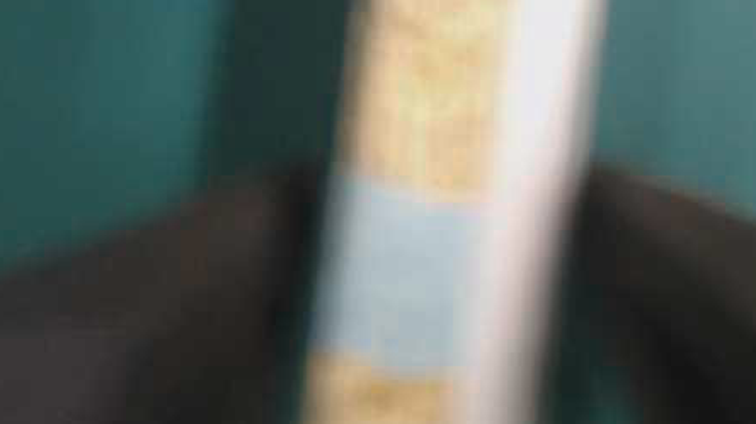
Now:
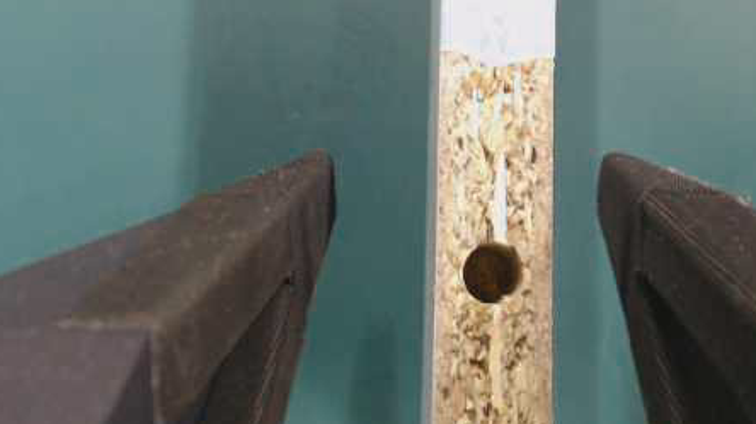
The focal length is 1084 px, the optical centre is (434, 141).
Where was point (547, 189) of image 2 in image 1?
moved
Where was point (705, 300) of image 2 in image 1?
on the gripper
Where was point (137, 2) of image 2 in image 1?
out of view
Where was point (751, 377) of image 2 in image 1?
on the gripper
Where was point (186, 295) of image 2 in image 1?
on the gripper
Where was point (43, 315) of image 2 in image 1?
on the gripper
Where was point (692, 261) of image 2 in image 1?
on the gripper
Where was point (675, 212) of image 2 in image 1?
on the gripper
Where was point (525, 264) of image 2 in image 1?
moved
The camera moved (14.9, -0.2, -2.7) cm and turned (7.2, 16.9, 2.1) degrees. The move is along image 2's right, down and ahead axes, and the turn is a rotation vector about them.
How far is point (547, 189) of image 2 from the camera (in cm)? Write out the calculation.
Same point in image 1: it moved, so can't triangulate
Depth by eye: about 13.0 cm
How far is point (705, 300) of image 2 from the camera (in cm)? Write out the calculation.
Same point in image 1: it moves with the camera, so can't triangulate
Depth by eye: about 10.0 cm
